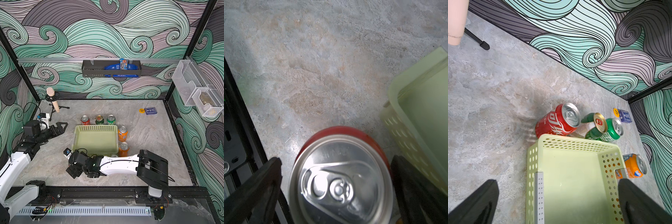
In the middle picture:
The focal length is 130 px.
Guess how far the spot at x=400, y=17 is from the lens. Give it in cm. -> 22.4cm.
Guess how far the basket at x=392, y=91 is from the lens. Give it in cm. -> 11.2cm.
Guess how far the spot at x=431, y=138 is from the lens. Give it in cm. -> 17.0cm.
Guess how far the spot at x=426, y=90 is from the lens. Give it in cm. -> 18.7cm.
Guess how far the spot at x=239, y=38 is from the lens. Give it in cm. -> 23.1cm.
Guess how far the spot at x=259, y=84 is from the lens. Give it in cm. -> 20.7cm.
